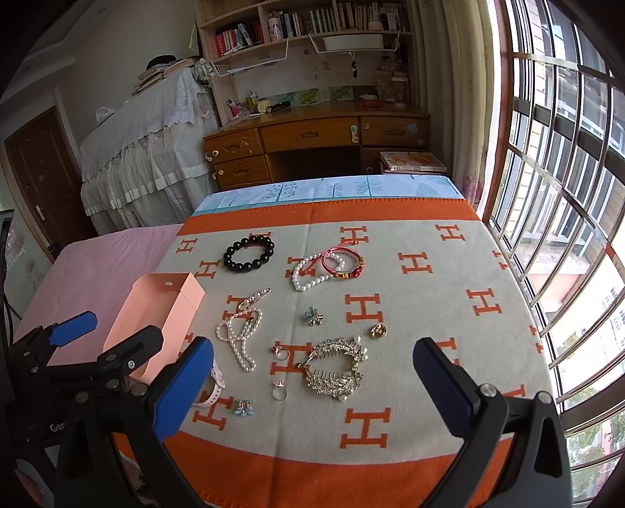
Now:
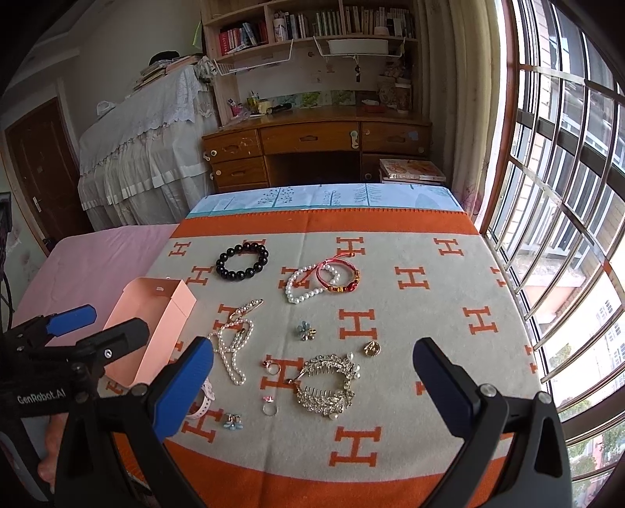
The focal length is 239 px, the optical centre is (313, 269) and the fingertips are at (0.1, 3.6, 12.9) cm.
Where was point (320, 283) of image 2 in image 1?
[325, 270]
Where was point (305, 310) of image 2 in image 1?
[311, 297]
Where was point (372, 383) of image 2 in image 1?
[379, 365]
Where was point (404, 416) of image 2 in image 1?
[411, 397]
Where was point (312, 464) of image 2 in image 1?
[322, 447]
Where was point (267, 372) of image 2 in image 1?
[277, 358]
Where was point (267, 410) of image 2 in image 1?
[277, 395]
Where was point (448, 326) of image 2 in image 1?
[452, 309]
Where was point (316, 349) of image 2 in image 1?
[324, 334]
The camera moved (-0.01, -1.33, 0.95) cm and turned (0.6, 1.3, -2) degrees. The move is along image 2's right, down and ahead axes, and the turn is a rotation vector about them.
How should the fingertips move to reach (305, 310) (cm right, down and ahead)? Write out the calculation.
Match in image 1: (311, 297)
Lens distortion: small
Corrected for the turn = (311, 297) rotated by (-0.6, -1.3, 2) degrees = (305, 299)
Shift in y = 299 - 310 = -11 px
Pixels from centre = 299 - 269 = 30 px
Depth = (focal length × move down - pixels from centre × move ahead) / shift = (239 × (-1.33) - 30 × 0.95) / (-11) = (-317.87 - 28.5) / (-11) = -346.37 / (-11) = 31.5 cm
Right of the camera = (x - centre x) × depth / focal length = (305 - 313) × 31.5 / 239 = -1.1 cm
Down from the camera = (y - centre y) × depth / focal length = (310 - 269) × 31.5 / 239 = 5.4 cm
From the fingertips = (right, down, depth) - fingertips = (-1.1, 5.4, 31.5) - (0.1, 3.6, 12.9) = (-1.2, 1.8, 18.6) cm
Would closing now pinch that exact spot? no
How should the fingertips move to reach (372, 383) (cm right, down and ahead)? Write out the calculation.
Match in image 1: (379, 365)
Lens distortion: too large to triangulate
Estimated depth ≈ 23.5 cm
Right of the camera ≈ 6.4 cm
Down from the camera ≈ 12.5 cm
From the fingertips = (right, down, depth) - fingertips = (6.4, 12.5, 23.5) - (0.1, 3.6, 12.9) = (6.3, 8.9, 10.6) cm
Would closing now pinch that exact spot? no
